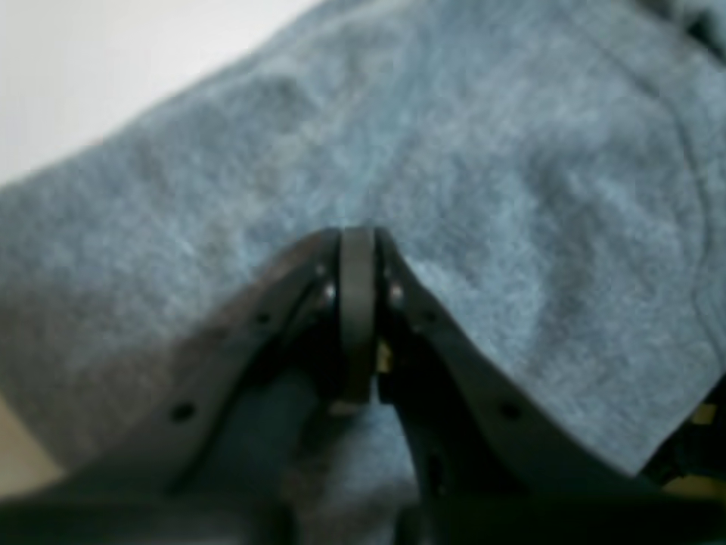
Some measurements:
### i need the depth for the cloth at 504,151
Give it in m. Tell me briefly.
About 0.136 m from the camera.

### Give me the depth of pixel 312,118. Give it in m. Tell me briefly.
Estimated at 0.126 m.

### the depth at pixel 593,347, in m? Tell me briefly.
It's 0.143 m away.

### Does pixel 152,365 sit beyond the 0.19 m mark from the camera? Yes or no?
no

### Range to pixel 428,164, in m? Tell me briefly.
Roughly 0.135 m.

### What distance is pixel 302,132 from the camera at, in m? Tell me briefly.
It's about 0.126 m away.

